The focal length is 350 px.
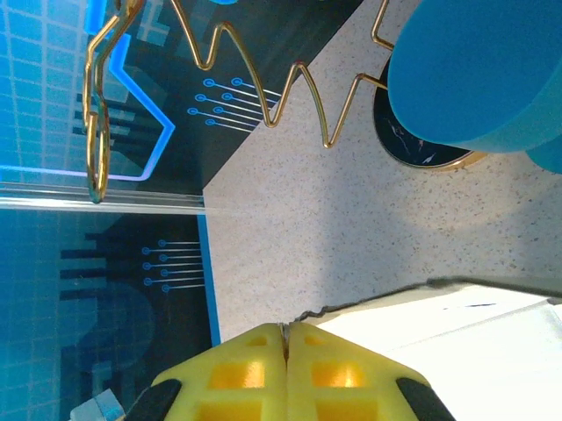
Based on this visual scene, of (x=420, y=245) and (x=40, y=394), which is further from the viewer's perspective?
(x=40, y=394)

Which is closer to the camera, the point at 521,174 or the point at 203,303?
the point at 521,174

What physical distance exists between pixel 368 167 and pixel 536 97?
0.938 ft

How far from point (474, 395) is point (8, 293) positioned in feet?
2.514

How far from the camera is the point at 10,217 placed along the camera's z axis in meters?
0.689

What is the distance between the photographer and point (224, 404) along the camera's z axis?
0.059m

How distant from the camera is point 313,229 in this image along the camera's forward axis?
501 mm

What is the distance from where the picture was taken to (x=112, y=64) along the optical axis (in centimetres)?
46.6

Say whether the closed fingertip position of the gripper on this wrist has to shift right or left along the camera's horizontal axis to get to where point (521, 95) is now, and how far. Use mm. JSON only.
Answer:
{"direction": "right", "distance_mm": 95}

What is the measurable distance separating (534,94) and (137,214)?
2.726 ft

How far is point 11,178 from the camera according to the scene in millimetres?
670

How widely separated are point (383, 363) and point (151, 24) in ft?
1.565

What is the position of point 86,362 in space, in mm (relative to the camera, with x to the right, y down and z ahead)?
(-382, 290, 664)

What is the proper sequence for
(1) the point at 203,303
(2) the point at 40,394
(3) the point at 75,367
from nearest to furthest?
(2) the point at 40,394, (3) the point at 75,367, (1) the point at 203,303

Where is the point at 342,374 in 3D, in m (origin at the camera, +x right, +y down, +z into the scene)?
(0.013, 0.034, 0.072)

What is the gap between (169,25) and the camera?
427 mm

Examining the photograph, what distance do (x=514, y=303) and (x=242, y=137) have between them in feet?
1.753

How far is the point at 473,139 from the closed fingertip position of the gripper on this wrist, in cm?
12.4

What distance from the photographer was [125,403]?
0.672 metres

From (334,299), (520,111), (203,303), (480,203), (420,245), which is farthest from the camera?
(203,303)

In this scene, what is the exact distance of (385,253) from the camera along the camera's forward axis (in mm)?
393

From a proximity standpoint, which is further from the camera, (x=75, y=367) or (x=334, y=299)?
(x=75, y=367)

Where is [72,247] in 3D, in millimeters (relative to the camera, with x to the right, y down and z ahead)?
(-448, 72, 728)

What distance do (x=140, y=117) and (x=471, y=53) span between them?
53.9cm

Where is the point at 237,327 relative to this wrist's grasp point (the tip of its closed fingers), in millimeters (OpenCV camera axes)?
(-91, 192, 593)

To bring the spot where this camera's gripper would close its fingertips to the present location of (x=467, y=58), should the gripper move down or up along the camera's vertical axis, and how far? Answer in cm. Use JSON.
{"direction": "up", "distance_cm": 10.7}

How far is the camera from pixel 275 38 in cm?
47.1
